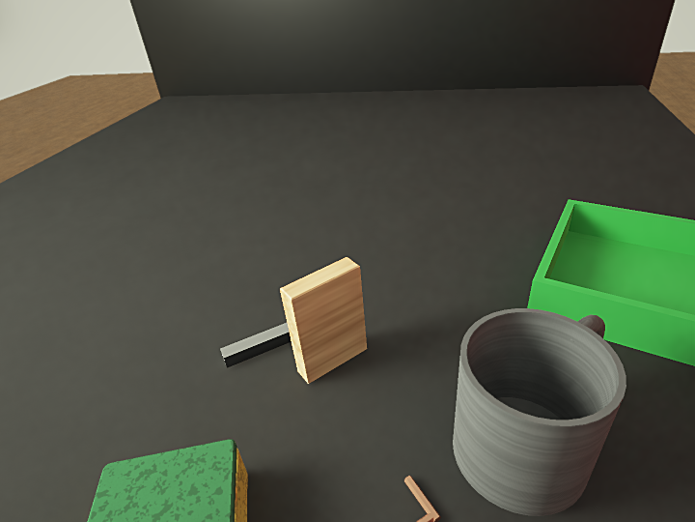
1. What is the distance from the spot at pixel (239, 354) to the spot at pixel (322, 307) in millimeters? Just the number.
86
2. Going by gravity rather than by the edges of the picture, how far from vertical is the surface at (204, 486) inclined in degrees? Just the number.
90
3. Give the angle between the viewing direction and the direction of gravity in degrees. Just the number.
55
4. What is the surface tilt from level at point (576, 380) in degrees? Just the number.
90
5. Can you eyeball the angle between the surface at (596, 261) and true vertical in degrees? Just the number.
90
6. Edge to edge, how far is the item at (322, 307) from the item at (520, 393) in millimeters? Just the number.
84
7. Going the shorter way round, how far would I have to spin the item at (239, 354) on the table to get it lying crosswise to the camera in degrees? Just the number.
27
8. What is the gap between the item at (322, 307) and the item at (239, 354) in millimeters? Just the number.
28
